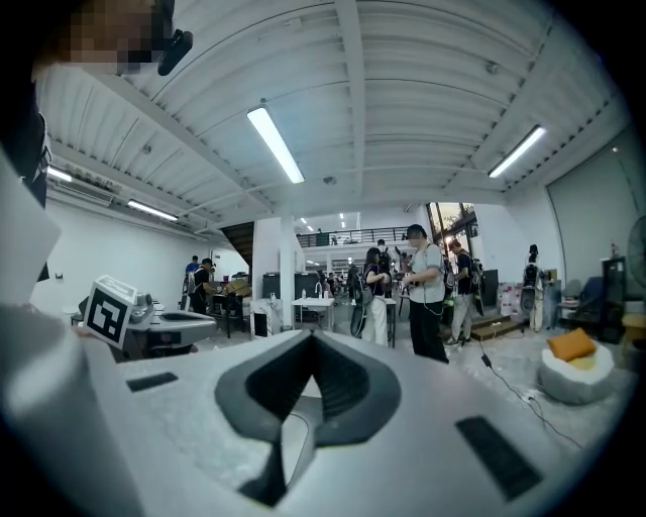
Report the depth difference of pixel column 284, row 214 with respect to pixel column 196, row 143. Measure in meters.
Around 1.83 m

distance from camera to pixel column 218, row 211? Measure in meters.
Around 3.30 m

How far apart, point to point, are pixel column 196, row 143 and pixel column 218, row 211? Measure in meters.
Around 2.25 m

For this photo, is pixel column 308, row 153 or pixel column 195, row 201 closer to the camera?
Pixel column 308, row 153

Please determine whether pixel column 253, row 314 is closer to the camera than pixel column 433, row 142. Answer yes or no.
No

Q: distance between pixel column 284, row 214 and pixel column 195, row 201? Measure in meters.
Around 1.99 m

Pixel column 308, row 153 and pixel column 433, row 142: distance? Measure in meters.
Around 1.70 m

